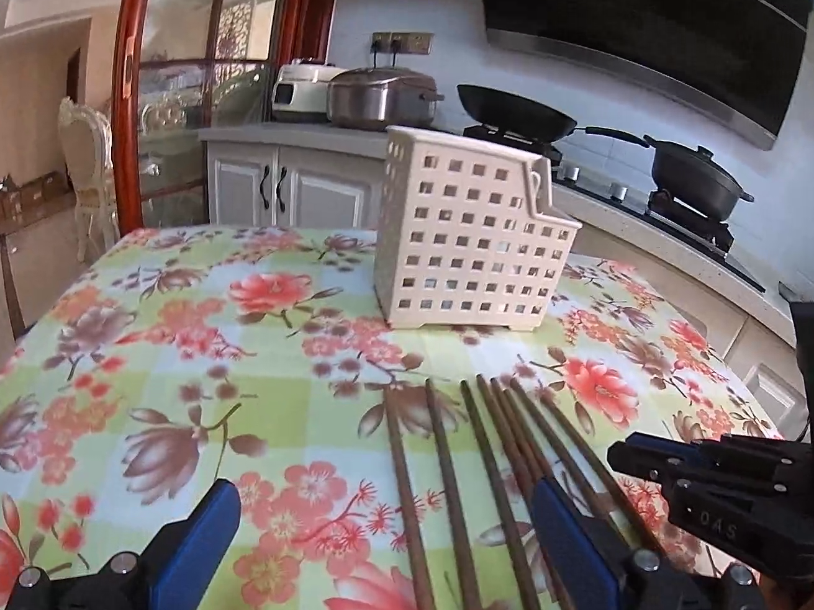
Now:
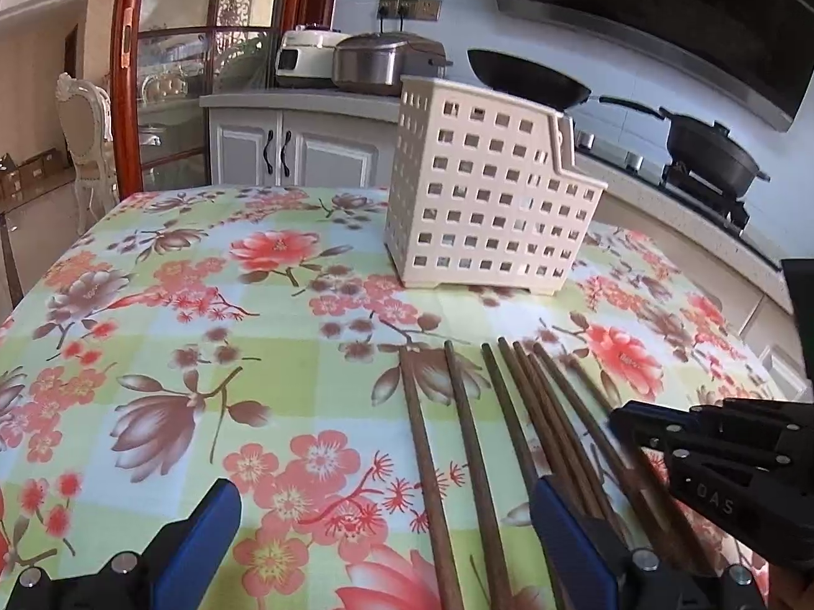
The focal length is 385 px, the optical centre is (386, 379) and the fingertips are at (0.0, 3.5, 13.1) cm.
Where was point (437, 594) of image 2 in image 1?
[414, 605]
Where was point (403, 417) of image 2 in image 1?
[386, 449]
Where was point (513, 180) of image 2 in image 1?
[490, 225]
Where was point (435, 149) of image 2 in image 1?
[416, 200]
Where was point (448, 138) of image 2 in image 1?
[428, 189]
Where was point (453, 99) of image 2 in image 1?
[432, 153]
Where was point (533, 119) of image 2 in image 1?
[508, 167]
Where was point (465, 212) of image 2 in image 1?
[445, 257]
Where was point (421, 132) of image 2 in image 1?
[403, 183]
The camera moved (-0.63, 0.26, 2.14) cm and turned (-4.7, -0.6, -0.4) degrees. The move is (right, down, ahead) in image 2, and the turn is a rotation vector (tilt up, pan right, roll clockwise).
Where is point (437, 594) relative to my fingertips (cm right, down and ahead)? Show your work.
Match in image 1: (414, 605)
Lens distortion: too large to triangulate
Depth ≈ 12.8 cm
Right of the camera ≈ 1.9 cm
Down from the camera ≈ 8.1 cm
Offset = (right, down, depth) − fingertips = (1.9, 8.1, 12.8) − (0.0, 3.5, 13.1) = (1.9, 4.6, -0.3) cm
Between the fingers? no
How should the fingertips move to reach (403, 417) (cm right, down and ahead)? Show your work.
Match in image 1: (386, 449)
Lens distortion: small
With the camera's turn undone = (386, 449) rotated by (4.7, 0.6, 0.4) degrees = (390, 417)
Parallax in x = 390 − 403 = -13 px
Pixels from centre = 390 − 386 = 4 px
Depth = (focal length × move right − pixels from centre × move ahead) / parallax = (385 × (-0.63) − 4 × 2.14) / (-13) = (-242.55 − 8.56) / (-13) = -251.11 / (-13) = 19.3 cm
Right of the camera = (x − centre x) × depth / focal length = (403 − 386) × 19.3 / 385 = 0.9 cm
Down from the camera = (y − centre y) × depth / focal length = (417 − 379) × 19.3 / 385 = 1.9 cm
Offset = (right, down, depth) − fingertips = (0.9, 1.9, 19.3) − (0.0, 3.5, 13.1) = (0.9, -1.6, 6.2) cm
Between the fingers? no
